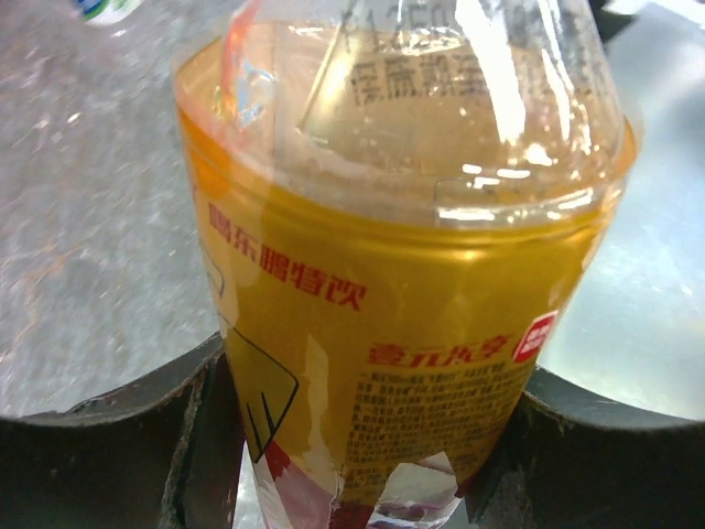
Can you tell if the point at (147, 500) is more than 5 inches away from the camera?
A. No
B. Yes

A

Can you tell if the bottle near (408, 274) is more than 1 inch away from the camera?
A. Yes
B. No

A

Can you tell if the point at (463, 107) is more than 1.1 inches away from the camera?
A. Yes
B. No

A

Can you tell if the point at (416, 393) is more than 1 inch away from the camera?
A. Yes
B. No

A

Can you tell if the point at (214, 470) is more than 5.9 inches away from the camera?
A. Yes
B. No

B

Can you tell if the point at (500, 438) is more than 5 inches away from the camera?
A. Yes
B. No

B

